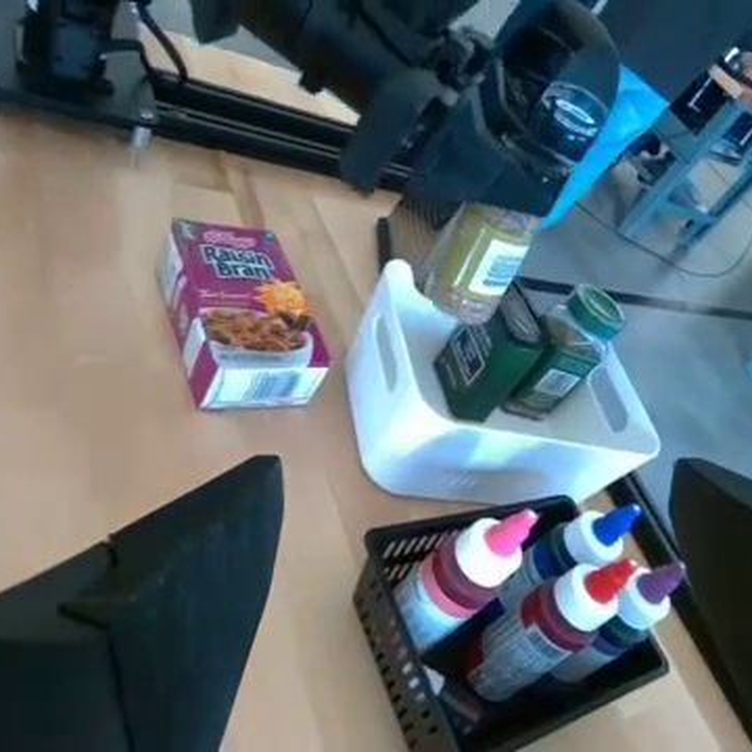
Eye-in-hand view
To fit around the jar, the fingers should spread 5 cm.
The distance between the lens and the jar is 39 cm.
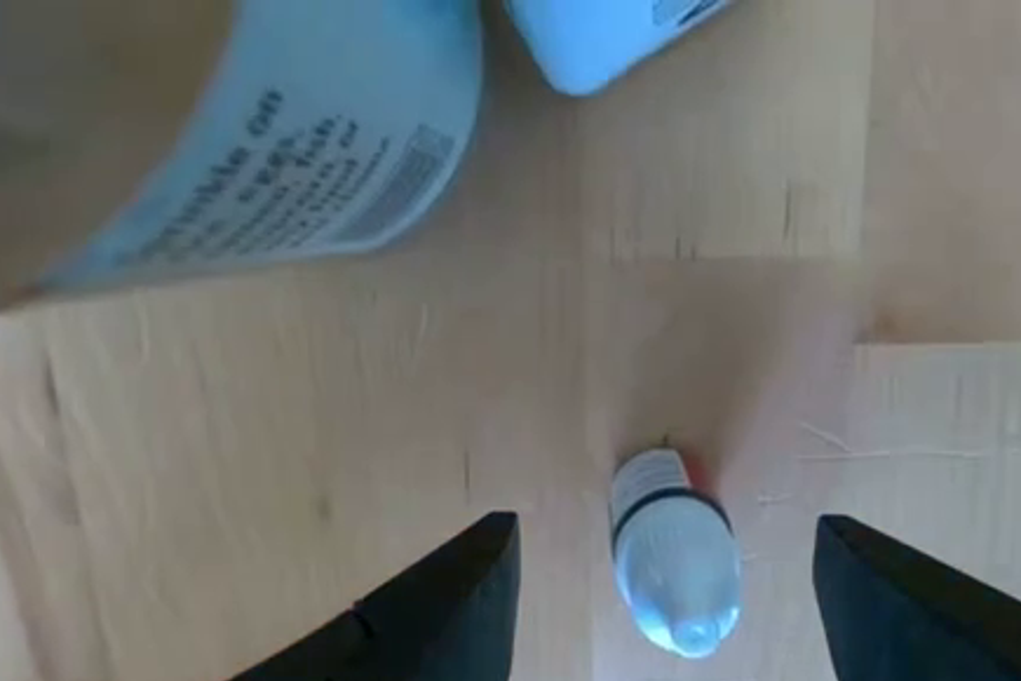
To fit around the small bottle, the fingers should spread 2 cm.
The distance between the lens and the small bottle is 10 cm.
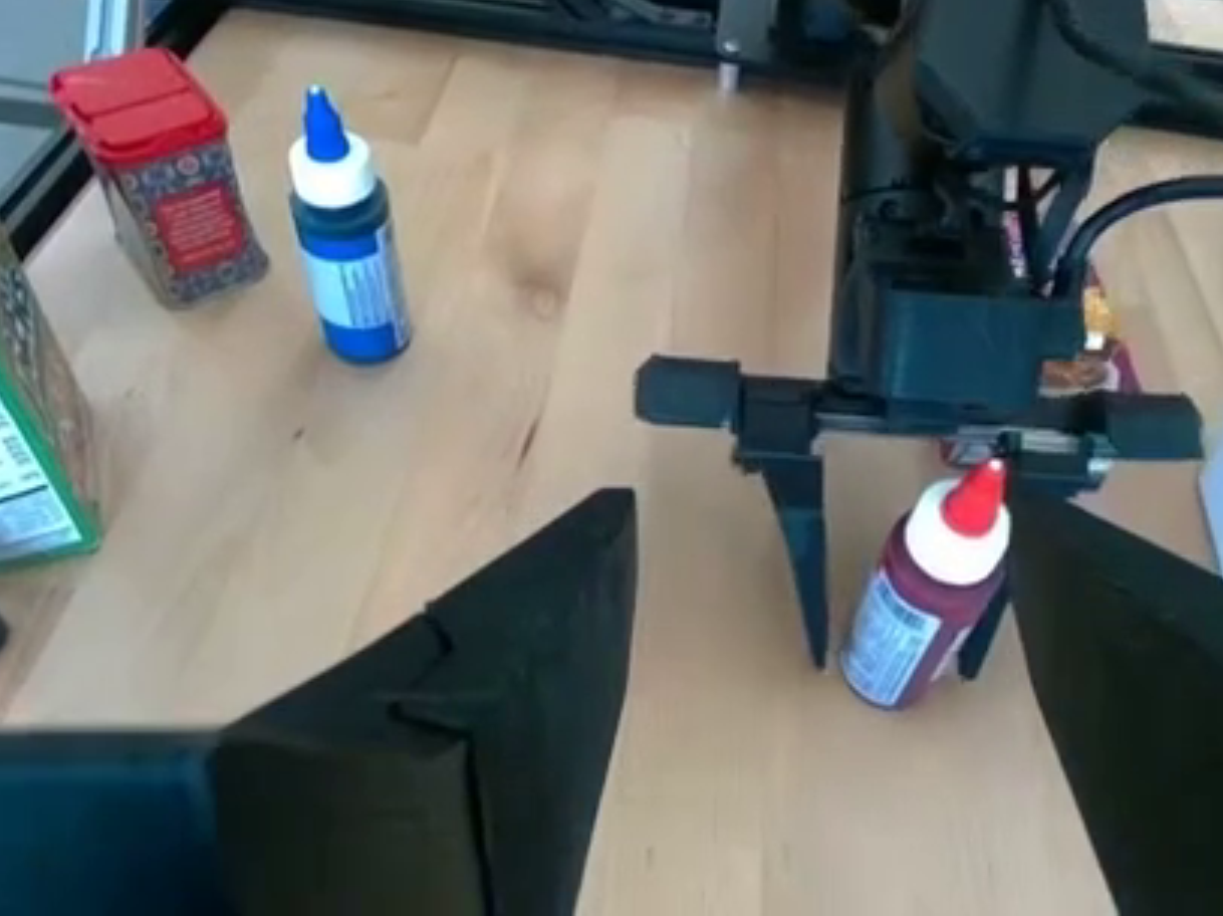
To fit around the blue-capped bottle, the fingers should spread 3 cm.
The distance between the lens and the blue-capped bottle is 36 cm.
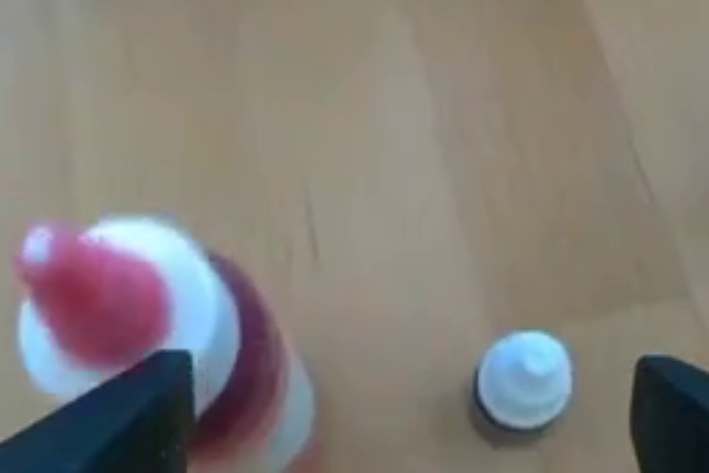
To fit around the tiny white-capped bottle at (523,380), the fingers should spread 2 cm.
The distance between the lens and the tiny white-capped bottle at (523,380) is 16 cm.
